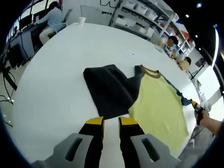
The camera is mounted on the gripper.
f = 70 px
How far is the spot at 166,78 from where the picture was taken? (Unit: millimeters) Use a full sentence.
Along the camera's viewing axis, the spot at 166,78 is 360 mm out.
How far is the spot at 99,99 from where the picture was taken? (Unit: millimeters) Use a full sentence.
Along the camera's viewing axis, the spot at 99,99 is 165 mm out.
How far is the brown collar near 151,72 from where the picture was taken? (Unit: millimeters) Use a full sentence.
Along the camera's viewing axis, the brown collar near 151,72 is 312 mm out.
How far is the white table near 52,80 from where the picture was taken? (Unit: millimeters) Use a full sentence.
Along the camera's viewing axis, the white table near 52,80 is 152 mm out.
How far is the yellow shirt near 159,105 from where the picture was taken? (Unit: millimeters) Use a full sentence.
Along the camera's viewing axis, the yellow shirt near 159,105 is 217 mm out.
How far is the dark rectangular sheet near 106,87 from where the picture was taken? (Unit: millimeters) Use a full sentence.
Along the camera's viewing axis, the dark rectangular sheet near 106,87 is 165 mm out.
